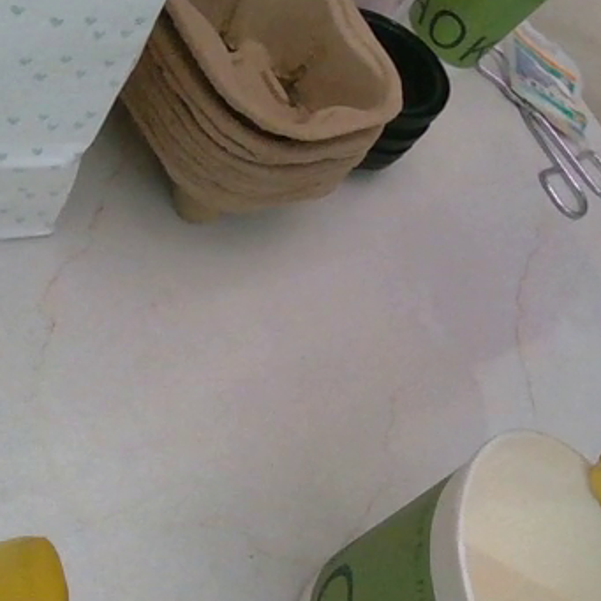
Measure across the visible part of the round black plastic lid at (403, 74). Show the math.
True size ≈ 8.0 cm
Endpoints: (403, 156), (404, 27)
Size in the image = √((404 - 403)² + (156 - 27)²) = 129 px
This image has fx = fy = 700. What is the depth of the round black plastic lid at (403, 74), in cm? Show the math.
Depth = focal length × true size / size in the image = 700 × 8.0 / 129 = 43.4 cm
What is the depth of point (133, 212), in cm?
31.6
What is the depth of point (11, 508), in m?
0.23
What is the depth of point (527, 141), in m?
0.56
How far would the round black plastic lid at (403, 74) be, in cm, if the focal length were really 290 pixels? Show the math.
Depth = focal length × true size / size in the image = 290 × 8.0 / 129 = 18.0 cm
